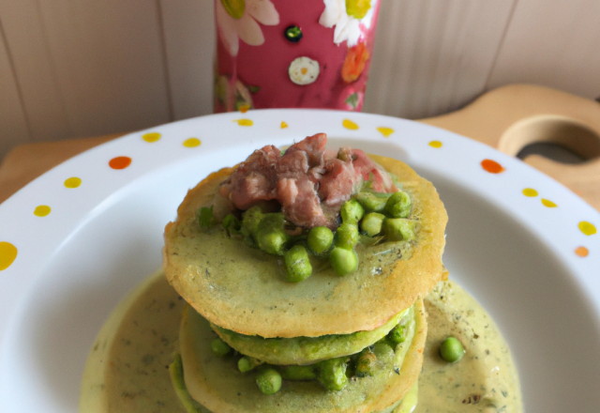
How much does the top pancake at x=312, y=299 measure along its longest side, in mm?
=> 99 mm
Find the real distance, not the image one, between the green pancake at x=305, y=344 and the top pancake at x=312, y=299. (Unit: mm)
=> 19 mm
